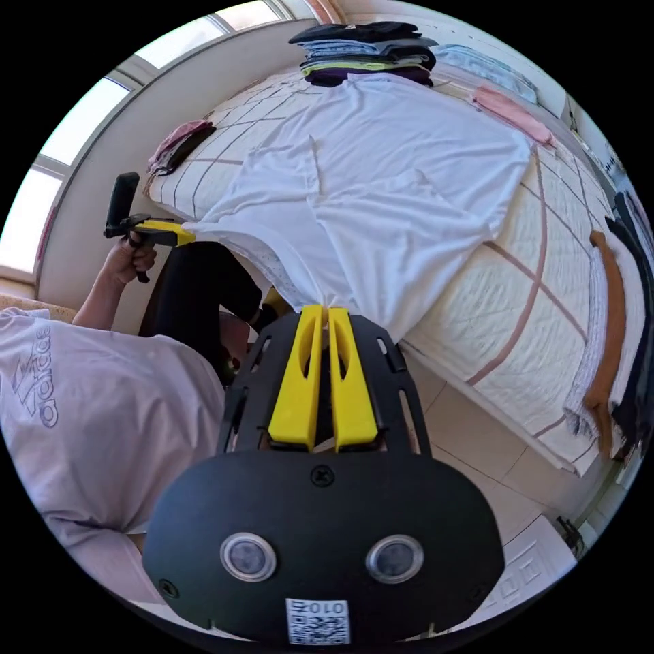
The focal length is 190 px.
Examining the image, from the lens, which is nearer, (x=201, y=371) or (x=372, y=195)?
(x=372, y=195)

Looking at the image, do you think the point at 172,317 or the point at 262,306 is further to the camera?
the point at 262,306

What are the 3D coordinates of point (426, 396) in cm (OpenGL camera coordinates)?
(37.8, -23.5, -64.4)

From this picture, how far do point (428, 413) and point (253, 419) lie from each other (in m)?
0.764

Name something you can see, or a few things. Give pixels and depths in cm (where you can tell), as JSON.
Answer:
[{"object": "white short-sleeve shirt", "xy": [395, 177], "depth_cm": 19.2}, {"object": "pink garment", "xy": [511, 109]}, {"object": "quilted bed", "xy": [518, 286]}]

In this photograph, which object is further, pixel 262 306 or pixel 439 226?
pixel 262 306

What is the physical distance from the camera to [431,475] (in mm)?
43

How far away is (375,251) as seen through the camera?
20.2 cm

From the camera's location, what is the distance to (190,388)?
0.285 metres

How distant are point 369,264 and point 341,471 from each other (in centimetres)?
20.4

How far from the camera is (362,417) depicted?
6.5 centimetres

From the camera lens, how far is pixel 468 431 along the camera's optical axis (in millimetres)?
573

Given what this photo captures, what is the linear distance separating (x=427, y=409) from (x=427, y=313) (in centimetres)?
60.3

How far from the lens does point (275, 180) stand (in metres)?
0.239

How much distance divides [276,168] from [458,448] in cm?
101.8

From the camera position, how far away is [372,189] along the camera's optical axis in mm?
200

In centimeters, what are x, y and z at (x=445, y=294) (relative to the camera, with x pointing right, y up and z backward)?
(13.1, 4.3, -18.3)

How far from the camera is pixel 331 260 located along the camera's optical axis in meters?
0.231
